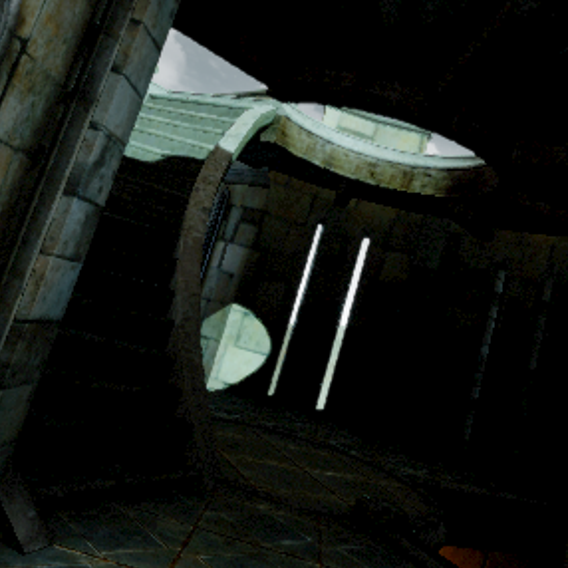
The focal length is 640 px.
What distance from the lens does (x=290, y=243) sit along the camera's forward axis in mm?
12232

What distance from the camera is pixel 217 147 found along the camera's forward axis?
815 cm

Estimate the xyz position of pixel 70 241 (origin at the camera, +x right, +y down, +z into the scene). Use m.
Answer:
(-1.21, -0.29, 3.75)

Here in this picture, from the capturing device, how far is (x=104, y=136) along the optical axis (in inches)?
145

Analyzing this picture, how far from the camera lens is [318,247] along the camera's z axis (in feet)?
40.4

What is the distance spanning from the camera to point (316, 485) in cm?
715

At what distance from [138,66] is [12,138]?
3.28 ft

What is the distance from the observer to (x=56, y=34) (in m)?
3.17

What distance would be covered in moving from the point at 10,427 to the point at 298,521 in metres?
2.79

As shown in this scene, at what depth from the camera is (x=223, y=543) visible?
189 inches

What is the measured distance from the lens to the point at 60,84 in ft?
11.1

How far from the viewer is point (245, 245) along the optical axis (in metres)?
12.2

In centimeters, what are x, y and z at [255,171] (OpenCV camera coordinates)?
(-53, -230, 1232)

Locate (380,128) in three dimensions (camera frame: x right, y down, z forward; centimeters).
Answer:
(197, -323, 1239)
